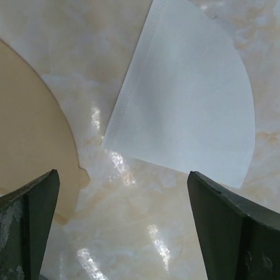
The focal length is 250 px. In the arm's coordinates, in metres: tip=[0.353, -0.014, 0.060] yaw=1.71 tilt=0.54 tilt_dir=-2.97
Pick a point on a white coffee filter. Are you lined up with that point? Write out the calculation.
White coffee filter: at (186, 109)
Spot straight below the gripper: (125, 149)
Gap right in the picture ≈ 0.045 m
Gap up in the picture ≈ 0.032 m
Picture right, in the arm's axes = (cos(yaw), sin(yaw)) = (cos(1.71), sin(1.71)) = (-0.139, 0.990)
Picture up, in the arm's axes = (-sin(yaw), cos(yaw)) = (-0.990, -0.139)
Move = gap right × picture right + gap up × picture up = 0.045 × (-0.139, 0.990) + 0.032 × (-0.990, -0.139) = (-0.038, 0.040) m
New position = tip + move = (0.353, -0.014) + (-0.038, 0.040) = (0.315, 0.026) m
Distance to move = √((-0.038)² + 0.040²) = 0.055 m
Lined up (within 0.02 m)? 0.055 ≥ 0.02, so no
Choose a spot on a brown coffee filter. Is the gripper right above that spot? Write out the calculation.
Brown coffee filter: at (10, 128)
Spot straight below the gripper: (125, 149)
Gap right in the picture ≈ -0.087 m
Gap up in the picture ≈ 0.016 m
Picture right, in the arm's axes = (cos(yaw), sin(yaw)) = (cos(1.71), sin(1.71)) = (-0.139, 0.990)
Picture up, in the arm's axes = (-sin(yaw), cos(yaw)) = (-0.990, -0.139)
Move = gap right × picture right + gap up × picture up = -0.087 × (-0.139, 0.990) + 0.016 × (-0.990, -0.139) = (-0.004, -0.088) m
New position = tip + move = (0.353, -0.014) + (-0.004, -0.088) = (0.349, -0.102) m
Distance to move = √((-0.004)² + (-0.088)²) = 0.088 m
Lined up (within 0.02 m)? 0.088 ≥ 0.02, so no
